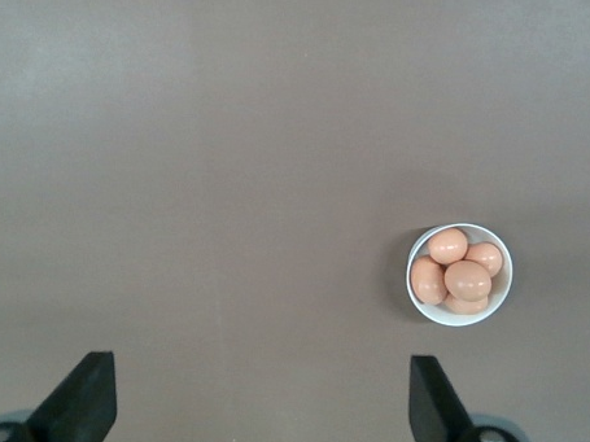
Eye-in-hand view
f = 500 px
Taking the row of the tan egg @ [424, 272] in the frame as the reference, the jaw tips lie below it.
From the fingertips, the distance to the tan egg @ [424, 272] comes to 42.6 cm.
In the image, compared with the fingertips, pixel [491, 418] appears lower.
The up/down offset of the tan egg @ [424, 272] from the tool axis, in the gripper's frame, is 8.6 cm down.
